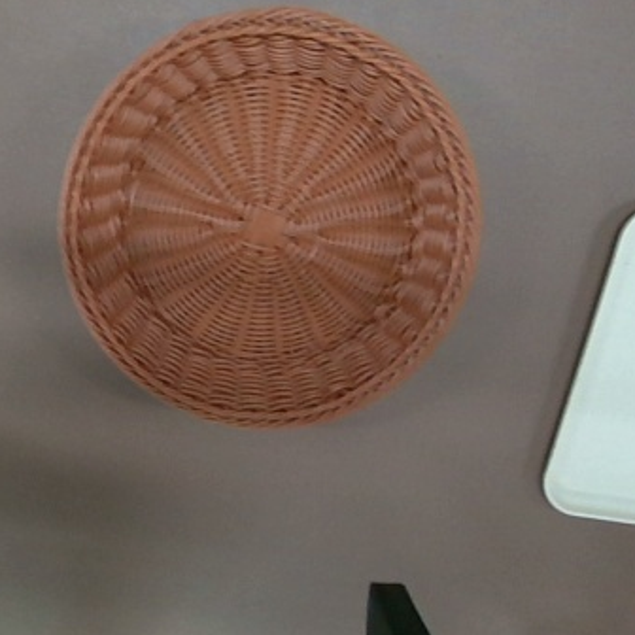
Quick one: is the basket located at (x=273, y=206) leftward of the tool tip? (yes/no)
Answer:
no
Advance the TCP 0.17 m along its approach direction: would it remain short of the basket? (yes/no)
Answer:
yes
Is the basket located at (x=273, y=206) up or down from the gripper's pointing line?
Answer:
up
